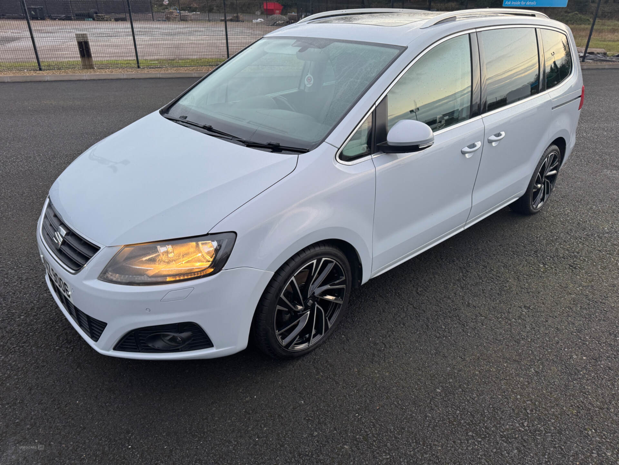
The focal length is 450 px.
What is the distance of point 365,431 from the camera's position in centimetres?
225

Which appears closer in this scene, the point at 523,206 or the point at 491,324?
the point at 491,324

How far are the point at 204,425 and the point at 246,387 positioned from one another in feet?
1.04

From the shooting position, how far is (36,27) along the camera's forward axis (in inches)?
502

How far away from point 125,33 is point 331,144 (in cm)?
1437

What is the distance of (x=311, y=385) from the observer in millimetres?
2527

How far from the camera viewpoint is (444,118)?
3.01 meters

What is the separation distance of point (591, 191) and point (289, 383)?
447cm

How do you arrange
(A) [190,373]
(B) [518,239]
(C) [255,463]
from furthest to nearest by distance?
(B) [518,239], (A) [190,373], (C) [255,463]

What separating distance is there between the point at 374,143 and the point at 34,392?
2.33 metres

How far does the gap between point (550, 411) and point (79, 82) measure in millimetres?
12076

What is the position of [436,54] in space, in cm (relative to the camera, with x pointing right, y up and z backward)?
(83, 116, -291)

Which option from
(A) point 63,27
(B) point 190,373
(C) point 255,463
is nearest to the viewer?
(C) point 255,463

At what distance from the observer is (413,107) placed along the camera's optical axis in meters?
2.81

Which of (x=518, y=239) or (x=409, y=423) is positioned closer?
(x=409, y=423)

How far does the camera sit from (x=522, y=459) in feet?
6.96

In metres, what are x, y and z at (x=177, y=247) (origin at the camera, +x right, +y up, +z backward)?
(-0.62, -0.07, -2.11)

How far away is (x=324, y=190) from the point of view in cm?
240

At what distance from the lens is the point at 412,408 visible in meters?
2.38

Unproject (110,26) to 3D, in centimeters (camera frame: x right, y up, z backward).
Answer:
(-673, 697, -1516)

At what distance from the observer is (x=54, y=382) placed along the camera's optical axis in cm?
247

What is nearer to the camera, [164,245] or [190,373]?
[164,245]

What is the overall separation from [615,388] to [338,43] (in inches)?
107
